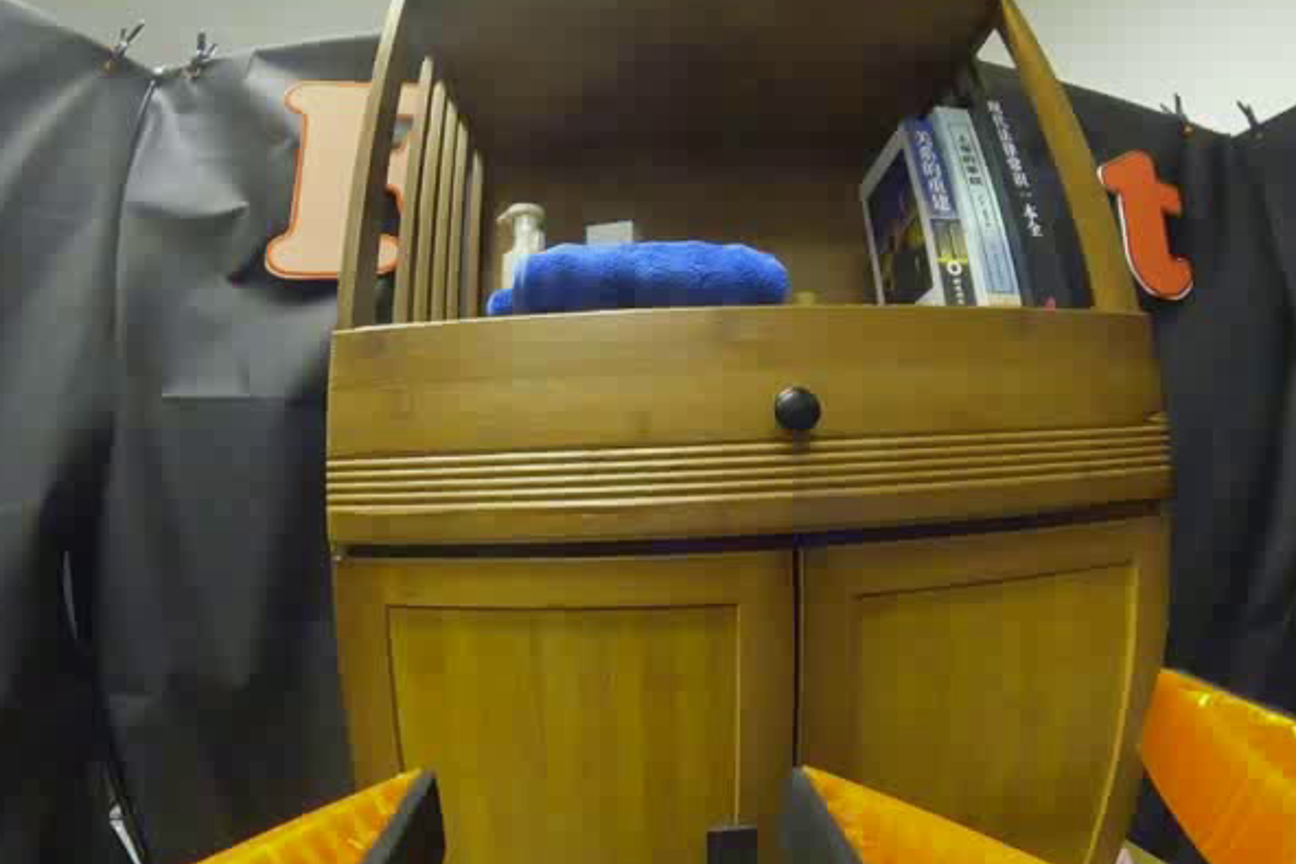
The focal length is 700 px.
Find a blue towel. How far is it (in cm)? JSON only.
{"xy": [640, 276], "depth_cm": 41.7}
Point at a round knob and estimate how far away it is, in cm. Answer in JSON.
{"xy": [795, 407], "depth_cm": 36.1}
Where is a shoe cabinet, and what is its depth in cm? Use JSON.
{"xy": [749, 578], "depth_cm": 37.3}
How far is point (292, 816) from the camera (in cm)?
64.4
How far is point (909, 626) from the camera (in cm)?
36.5
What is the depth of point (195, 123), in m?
0.754
